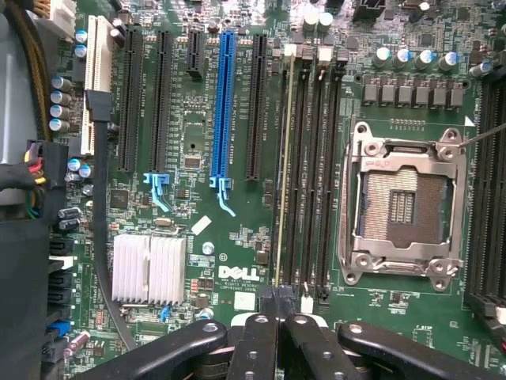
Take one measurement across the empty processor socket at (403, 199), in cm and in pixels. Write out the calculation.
Actual size ≈ 8.3 cm
Edges: (398, 273), (408, 140)
Size in the image = sqrt((408 - 398)^2 + (273 - 140)^2) = 133 px
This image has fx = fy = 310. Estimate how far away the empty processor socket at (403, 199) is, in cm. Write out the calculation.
Distance = focal length * actual size / size in the image = 310 * 8.3 / 133 = 19.3 cm
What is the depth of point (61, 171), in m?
0.199
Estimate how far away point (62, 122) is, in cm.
20.1
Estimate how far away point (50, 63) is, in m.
0.199
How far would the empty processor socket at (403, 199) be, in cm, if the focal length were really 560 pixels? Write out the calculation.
Distance = focal length * actual size / size in the image = 560 * 8.3 / 133 = 34.9 cm
